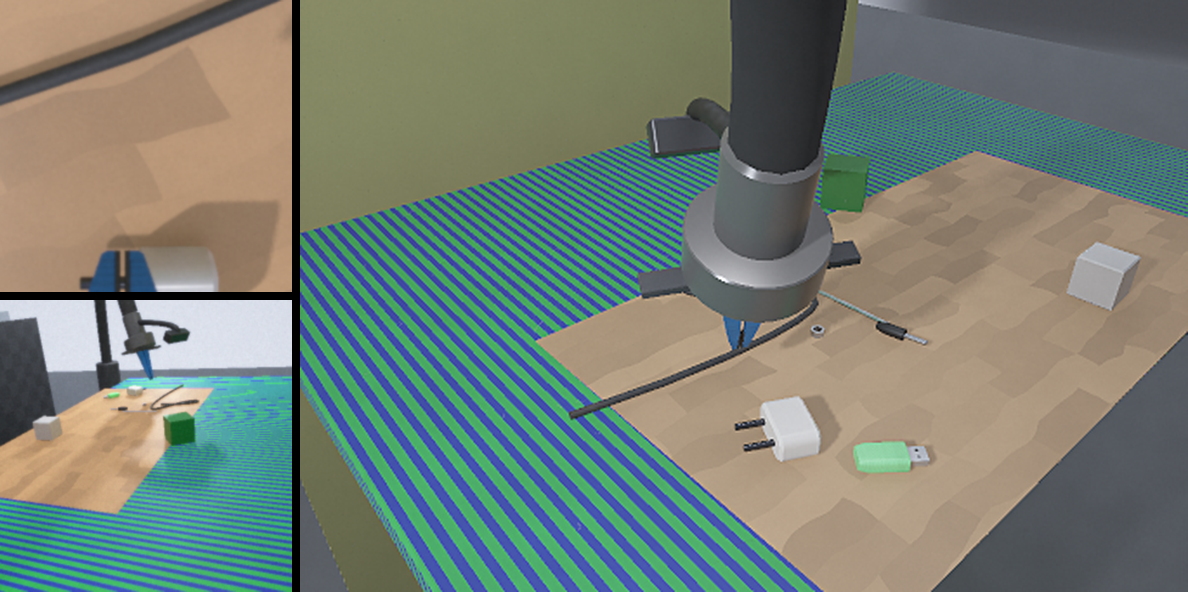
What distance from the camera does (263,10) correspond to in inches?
5.41

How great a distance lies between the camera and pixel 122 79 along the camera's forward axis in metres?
0.14

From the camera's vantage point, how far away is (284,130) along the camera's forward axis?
0.16m

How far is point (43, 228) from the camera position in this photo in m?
0.17

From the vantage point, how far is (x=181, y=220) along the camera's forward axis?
0.17 metres

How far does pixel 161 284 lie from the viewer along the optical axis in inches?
6.31
